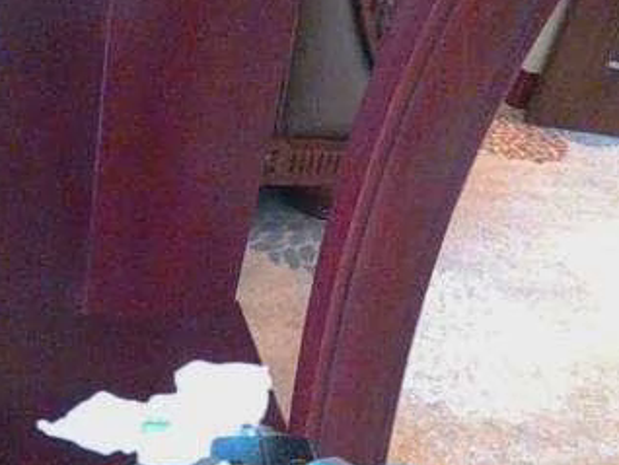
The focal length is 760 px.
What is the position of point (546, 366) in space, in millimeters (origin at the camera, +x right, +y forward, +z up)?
(327, 1099, -189)

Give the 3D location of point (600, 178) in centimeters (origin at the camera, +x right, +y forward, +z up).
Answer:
(62.3, 174.0, 11.5)

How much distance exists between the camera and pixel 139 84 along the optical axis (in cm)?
75.3

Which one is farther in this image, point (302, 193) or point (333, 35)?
point (302, 193)

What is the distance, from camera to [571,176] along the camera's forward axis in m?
1.716

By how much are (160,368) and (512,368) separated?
0.516m

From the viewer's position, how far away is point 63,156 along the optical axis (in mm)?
759

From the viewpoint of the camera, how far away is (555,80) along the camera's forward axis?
1.913m

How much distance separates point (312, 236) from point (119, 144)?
0.536 m

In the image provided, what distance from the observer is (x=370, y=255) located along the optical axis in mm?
449

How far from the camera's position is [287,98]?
3.703 feet

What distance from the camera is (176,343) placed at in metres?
0.847

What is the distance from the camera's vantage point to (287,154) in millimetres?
1171

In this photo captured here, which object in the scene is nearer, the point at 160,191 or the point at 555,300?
the point at 160,191

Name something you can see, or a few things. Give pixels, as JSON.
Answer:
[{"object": "white crumpled paper scrap", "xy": [160, 407]}]

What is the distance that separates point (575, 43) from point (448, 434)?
124.7 centimetres

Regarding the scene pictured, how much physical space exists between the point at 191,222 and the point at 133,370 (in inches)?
6.97

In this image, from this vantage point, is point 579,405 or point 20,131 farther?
point 579,405
